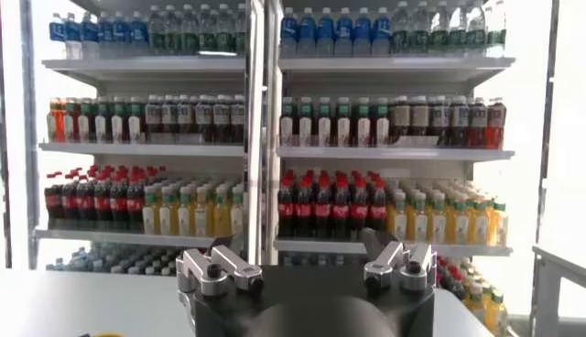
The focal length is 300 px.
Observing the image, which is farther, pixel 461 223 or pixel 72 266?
pixel 72 266

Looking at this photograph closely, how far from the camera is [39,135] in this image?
1904 mm

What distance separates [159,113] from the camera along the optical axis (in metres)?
1.234

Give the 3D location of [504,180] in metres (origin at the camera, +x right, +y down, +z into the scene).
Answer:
(0.830, 0.035, 1.197)

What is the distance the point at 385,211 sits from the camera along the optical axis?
113.7 cm

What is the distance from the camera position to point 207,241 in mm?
1174

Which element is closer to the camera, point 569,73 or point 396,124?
point 396,124

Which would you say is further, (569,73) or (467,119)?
(569,73)

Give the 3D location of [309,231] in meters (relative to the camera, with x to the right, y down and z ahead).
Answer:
(0.053, 0.229, 1.179)

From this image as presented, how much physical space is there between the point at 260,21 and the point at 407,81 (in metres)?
0.718

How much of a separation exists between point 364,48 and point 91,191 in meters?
1.247

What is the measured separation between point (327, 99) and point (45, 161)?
1.875 metres

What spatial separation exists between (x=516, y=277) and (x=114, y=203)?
169.9 cm

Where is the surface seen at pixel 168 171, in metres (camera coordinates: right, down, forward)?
(-0.643, -0.002, 1.520)

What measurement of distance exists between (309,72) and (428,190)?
67.0cm

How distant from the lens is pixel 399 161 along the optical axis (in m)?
1.469

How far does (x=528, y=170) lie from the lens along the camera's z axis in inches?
50.85

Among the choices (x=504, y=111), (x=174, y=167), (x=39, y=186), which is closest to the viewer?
(x=504, y=111)

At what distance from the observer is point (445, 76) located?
50.79 inches

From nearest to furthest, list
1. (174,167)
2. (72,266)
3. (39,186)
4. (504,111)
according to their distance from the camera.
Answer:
(504,111)
(72,266)
(174,167)
(39,186)

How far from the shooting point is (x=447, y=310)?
55.8 cm

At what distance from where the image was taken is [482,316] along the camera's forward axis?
109.7 cm

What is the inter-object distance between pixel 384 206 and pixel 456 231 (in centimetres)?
27.6
